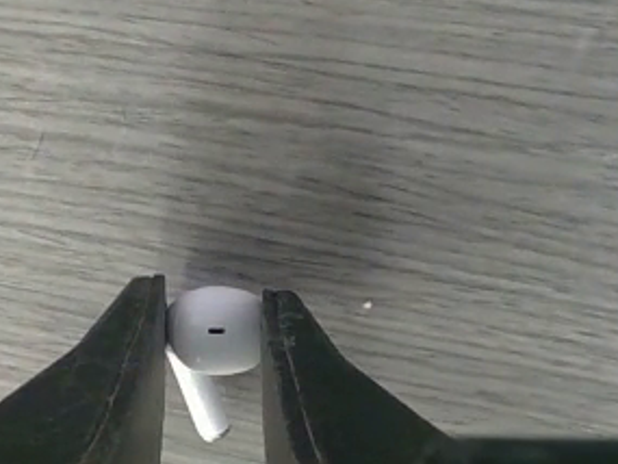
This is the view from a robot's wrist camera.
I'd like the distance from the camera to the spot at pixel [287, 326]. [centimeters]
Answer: 12.2 centimeters
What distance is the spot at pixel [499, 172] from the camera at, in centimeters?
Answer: 14.4 centimeters
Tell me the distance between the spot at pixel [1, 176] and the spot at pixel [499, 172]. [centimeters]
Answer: 9.1 centimeters
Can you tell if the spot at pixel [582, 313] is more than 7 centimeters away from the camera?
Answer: Yes
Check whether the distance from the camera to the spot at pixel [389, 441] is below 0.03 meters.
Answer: No
